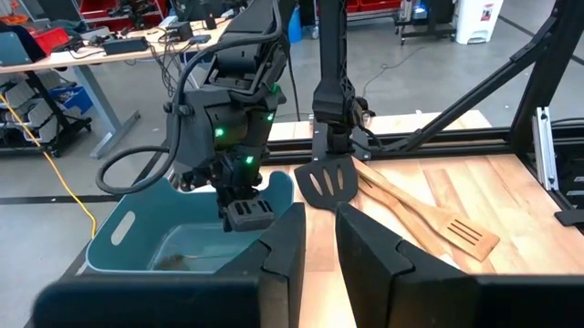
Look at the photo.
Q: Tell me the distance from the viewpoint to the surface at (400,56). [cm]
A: 334.3 centimeters
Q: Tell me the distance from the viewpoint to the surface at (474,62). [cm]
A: 298.9 centimeters
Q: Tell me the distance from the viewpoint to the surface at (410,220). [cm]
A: 50.3 centimeters
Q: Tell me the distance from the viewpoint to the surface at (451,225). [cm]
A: 48.5 centimeters
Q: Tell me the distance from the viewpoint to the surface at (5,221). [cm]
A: 196.5 centimeters
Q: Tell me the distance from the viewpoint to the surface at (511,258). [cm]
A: 43.5 centimeters
